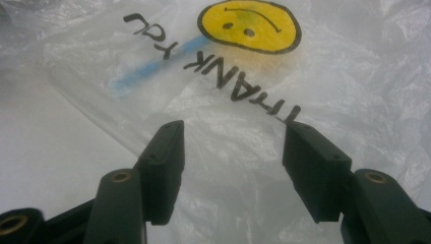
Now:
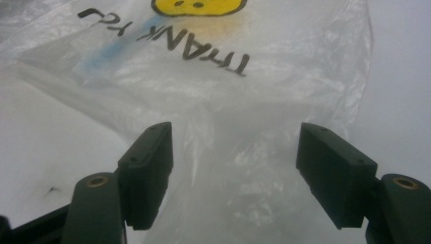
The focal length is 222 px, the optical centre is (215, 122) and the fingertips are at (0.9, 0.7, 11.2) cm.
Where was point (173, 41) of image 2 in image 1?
[223, 76]
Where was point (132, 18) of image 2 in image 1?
[177, 37]
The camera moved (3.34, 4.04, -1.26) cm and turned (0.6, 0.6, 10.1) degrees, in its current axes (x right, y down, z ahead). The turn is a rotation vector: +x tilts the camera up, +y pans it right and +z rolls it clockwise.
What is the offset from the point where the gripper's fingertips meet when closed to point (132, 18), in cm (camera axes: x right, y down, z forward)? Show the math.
In image 1: (177, 37)
Lens distortion: small
With the camera's turn undone = (177, 37) rotated by (-0.6, -0.6, -10.1) degrees = (161, 48)
Disparity in y = 48 - 18 = 30 px
Pixels from centre = 48 - 122 = -74 px
Depth = (focal length * move down - pixels from centre * move ahead) / disparity = (222 * 4.04 - (-74) * (-1.26)) / 30 = (896.88 - 93.24) / 30 = 803.64 / 30 = 26.8 cm
Right of the camera = (x - centre x) * depth / focal length = (132 - 215) * 26.8 / 222 = -10.0 cm
Down from the camera = (y - centre y) * depth / focal length = (18 - 122) * 26.8 / 222 = -12.6 cm
Offset = (right, down, depth) - fingertips = (-10.0, -12.6, 26.8) - (0.9, 0.7, 11.2) = (-10.9, -13.3, 15.6) cm
Between the fingers? no
